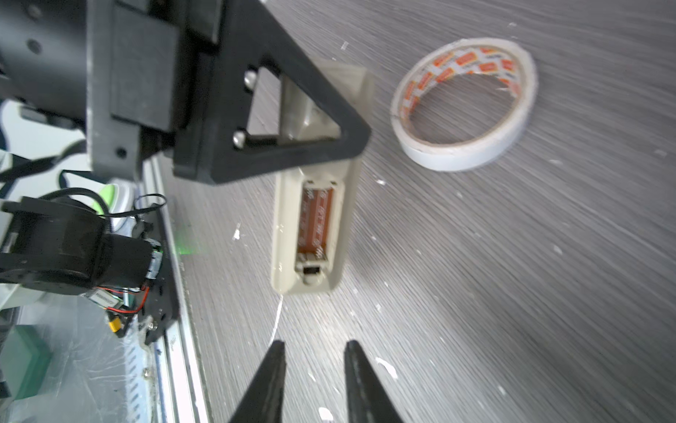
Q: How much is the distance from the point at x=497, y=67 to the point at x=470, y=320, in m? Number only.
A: 0.171
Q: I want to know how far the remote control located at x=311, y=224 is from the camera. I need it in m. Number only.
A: 0.143
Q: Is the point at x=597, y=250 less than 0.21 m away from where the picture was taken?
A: Yes.
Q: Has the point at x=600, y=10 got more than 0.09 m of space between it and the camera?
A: Yes.
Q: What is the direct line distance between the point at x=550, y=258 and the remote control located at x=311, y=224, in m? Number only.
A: 0.144
